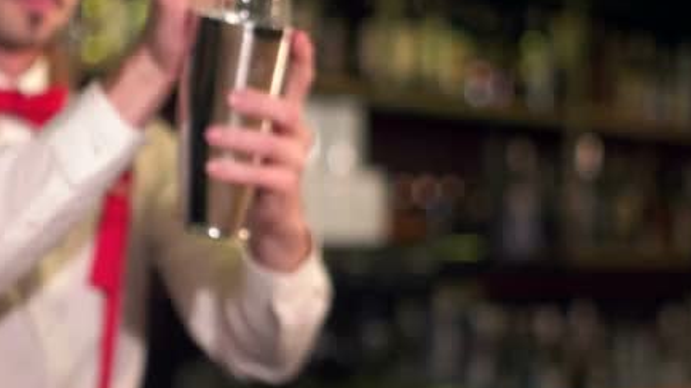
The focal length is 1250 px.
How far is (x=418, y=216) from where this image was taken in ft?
10.5

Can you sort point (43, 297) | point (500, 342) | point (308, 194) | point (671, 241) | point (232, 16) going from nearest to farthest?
1. point (232, 16)
2. point (43, 297)
3. point (308, 194)
4. point (500, 342)
5. point (671, 241)

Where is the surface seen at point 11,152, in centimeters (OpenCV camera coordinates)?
(-31, -4, 117)

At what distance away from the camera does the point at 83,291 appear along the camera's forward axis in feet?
4.92

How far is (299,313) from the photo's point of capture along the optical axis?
1.41 meters

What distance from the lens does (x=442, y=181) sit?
344cm

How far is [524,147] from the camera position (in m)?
3.68

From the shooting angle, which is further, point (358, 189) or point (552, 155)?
point (552, 155)

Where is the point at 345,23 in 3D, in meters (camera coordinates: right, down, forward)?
(0.00, -0.42, 3.11)

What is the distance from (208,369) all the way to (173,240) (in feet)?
3.43

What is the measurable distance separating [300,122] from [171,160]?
618 mm

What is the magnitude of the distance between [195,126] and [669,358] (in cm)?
294

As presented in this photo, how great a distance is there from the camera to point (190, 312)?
1.57m

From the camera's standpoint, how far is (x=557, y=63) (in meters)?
3.61

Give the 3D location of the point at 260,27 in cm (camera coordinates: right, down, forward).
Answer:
(-7, -14, 103)

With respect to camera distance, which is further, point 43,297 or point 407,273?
point 407,273

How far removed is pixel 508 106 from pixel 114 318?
6.81ft

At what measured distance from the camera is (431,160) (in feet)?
11.9

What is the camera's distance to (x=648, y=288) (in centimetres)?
413

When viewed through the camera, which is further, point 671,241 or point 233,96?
point 671,241

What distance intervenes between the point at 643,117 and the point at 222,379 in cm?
181

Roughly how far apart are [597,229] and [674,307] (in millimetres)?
562

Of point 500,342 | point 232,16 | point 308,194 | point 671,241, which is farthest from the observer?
point 671,241
